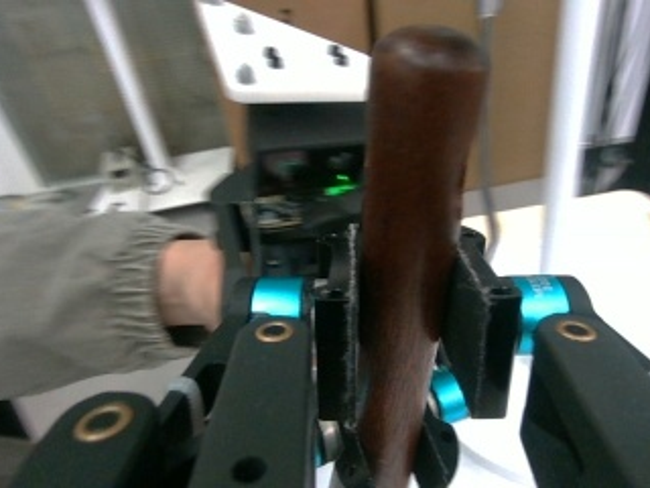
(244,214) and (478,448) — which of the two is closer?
(244,214)

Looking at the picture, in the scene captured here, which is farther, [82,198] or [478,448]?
[82,198]

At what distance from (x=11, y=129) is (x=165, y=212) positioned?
0.974 m

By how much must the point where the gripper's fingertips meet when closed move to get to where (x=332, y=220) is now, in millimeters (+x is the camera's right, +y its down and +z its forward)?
(-13, -15, 58)

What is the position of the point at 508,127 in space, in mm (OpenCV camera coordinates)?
(764, -485, 1783)

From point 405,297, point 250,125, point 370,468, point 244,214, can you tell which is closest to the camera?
point 405,297

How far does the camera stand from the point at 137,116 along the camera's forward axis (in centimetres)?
220.1

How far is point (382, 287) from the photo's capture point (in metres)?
0.084

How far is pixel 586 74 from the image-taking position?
0.768ft

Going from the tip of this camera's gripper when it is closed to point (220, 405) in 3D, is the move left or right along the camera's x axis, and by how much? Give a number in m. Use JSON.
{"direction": "left", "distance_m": 0.028}

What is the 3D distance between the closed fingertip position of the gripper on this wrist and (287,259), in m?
0.067

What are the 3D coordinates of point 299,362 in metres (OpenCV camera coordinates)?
(-0.003, 0.016, 0.061)

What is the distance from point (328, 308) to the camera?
73mm

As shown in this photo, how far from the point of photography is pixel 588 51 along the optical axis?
0.748 ft

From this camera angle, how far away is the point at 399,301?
0.084m

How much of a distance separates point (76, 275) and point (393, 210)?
0.269m

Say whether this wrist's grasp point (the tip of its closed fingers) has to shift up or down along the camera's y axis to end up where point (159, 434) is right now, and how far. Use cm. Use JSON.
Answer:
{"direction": "down", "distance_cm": 1.8}

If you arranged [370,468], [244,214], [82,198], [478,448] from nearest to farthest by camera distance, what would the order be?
[370,468] < [244,214] < [478,448] < [82,198]

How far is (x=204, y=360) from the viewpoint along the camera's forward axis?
2.83 inches

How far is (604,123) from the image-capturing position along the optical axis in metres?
1.794

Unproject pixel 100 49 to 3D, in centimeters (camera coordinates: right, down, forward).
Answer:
(-107.8, -93.7, 218.1)

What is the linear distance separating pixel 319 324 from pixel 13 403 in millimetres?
504

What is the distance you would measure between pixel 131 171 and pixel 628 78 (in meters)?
2.298

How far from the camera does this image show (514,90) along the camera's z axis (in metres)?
1.710

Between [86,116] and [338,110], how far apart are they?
8.477 ft

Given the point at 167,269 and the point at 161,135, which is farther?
the point at 161,135

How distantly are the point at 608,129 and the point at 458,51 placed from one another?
2.170 m
